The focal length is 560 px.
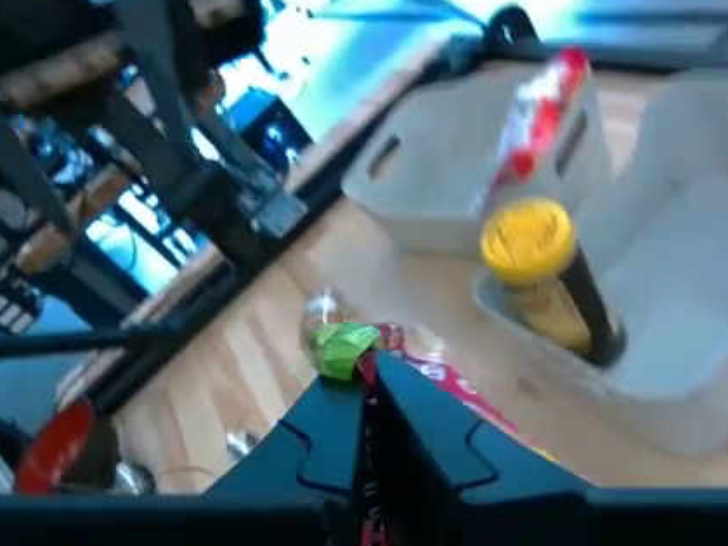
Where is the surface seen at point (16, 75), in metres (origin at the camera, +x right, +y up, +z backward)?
(-0.138, 0.079, -0.214)

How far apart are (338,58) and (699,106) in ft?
11.797

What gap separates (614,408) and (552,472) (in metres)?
0.277

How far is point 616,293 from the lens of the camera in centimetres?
38.6

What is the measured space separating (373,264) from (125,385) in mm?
342

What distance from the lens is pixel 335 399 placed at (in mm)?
82

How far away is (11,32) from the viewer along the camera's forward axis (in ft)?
0.688

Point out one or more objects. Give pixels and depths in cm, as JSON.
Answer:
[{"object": "yellow-capped bottle", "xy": [545, 273], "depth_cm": 29.6}]

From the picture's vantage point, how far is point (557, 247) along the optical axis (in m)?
0.291

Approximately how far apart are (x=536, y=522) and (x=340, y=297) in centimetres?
51.7

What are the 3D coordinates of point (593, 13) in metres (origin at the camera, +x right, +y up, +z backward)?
(0.916, 1.042, -2.346)

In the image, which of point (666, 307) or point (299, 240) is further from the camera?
point (299, 240)

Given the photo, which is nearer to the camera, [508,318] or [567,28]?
[508,318]

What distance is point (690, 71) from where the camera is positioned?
47.8 cm

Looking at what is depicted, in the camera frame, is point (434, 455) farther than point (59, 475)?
No

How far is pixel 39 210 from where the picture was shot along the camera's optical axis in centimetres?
18.4

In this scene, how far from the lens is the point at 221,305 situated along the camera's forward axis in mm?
670

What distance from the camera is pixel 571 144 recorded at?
1.344 feet
